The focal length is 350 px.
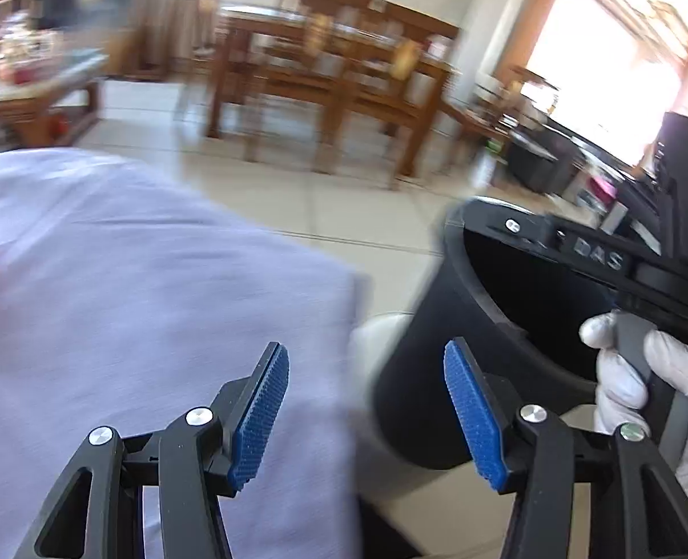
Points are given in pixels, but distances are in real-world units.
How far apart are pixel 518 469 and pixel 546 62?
447.5 centimetres

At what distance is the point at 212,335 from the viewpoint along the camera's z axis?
183 millimetres

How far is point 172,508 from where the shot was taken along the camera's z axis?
0.049 metres

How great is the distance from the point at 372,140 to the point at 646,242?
2.033 metres

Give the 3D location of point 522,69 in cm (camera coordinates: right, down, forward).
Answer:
(143.2, -170.5, 223.2)

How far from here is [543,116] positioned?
2385 mm

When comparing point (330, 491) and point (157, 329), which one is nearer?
point (330, 491)

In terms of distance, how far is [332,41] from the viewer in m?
1.435

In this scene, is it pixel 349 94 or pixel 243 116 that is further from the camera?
pixel 243 116

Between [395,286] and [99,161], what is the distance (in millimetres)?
1238

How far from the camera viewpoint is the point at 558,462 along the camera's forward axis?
0.184 ft

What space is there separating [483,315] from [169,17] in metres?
3.432

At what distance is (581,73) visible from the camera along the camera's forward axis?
3060 mm

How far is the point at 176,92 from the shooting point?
2342 millimetres

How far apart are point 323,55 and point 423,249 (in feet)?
3.640

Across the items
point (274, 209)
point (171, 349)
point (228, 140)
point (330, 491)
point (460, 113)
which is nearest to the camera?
point (330, 491)

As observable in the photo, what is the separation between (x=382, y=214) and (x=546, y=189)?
209.5 centimetres

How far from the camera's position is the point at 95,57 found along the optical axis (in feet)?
4.617

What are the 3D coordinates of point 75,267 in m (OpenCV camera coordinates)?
(-0.180, -0.005, 0.185)

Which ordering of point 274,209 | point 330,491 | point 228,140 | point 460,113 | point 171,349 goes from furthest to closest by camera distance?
point 460,113 > point 228,140 > point 274,209 > point 171,349 > point 330,491

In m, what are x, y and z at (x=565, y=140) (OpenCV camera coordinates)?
(1.949, -1.220, 2.498)

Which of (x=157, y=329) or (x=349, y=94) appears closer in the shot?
(x=157, y=329)

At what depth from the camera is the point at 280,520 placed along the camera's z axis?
123 millimetres
